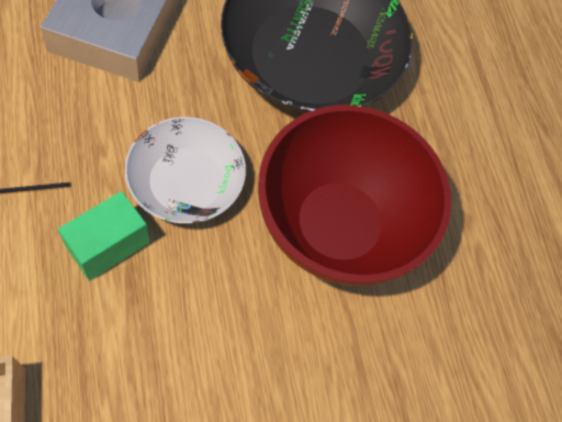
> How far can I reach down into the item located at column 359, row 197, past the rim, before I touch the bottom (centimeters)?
5.6 cm
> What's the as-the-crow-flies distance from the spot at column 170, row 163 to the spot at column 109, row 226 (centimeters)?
8.5 cm
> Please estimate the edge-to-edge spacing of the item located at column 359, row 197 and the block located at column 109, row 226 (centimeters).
7.9 cm
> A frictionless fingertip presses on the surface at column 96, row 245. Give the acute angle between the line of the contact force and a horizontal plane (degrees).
89 deg
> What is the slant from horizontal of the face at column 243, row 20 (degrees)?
44 deg
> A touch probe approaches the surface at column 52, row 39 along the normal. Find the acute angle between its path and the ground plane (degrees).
0 deg
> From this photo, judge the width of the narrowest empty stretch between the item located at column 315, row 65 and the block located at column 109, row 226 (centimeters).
12.9 cm
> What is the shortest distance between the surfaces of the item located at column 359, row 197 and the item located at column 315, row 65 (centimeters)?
0.9 cm
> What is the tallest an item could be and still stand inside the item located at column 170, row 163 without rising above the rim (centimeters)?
1.9 cm
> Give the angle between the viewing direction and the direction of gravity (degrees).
25 deg
